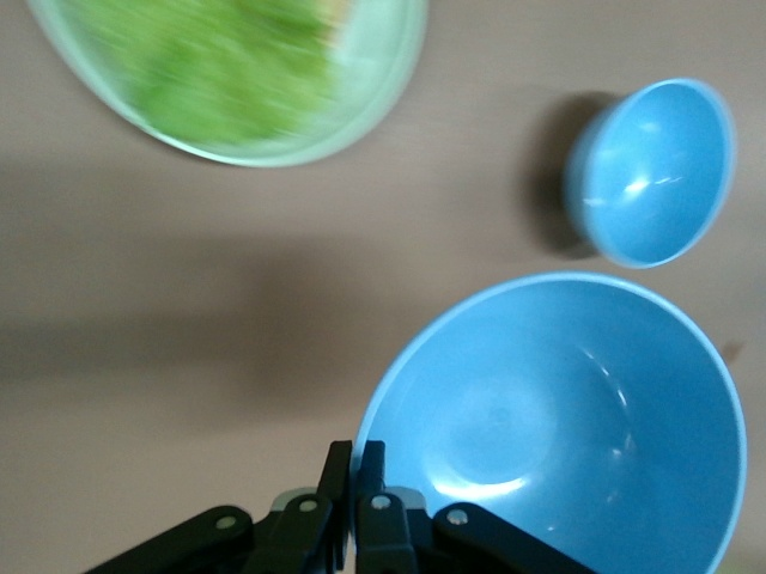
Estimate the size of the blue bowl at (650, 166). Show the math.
Real size ≈ 13.2 cm
Edges: (587, 238), (723, 102)
Apparent size = √((723 - 587)² + (238 - 102)²) = 192 px
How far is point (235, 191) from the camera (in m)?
0.30
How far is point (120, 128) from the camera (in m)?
0.27
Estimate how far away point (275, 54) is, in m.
0.26
